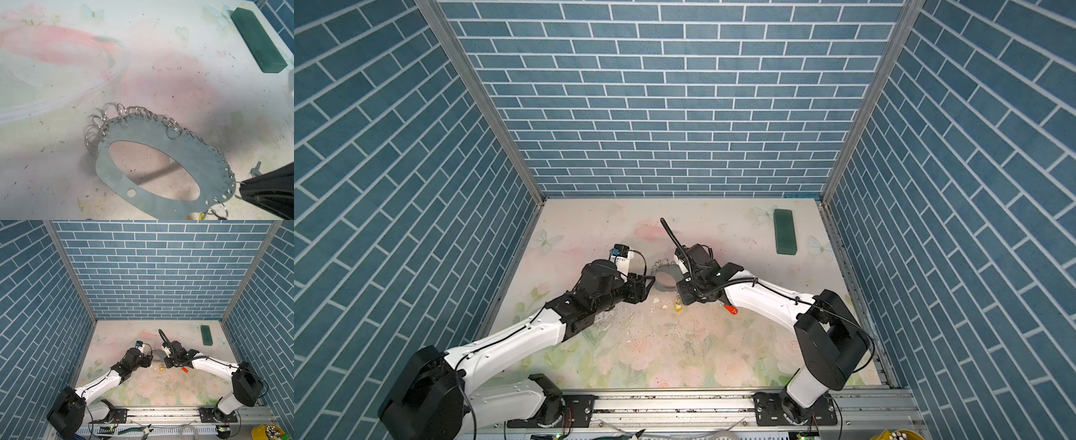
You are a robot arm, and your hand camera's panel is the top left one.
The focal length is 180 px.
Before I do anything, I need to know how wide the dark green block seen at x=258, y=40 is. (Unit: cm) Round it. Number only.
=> 6
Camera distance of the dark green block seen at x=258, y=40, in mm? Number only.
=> 470
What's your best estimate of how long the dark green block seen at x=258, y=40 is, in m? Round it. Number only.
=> 0.20
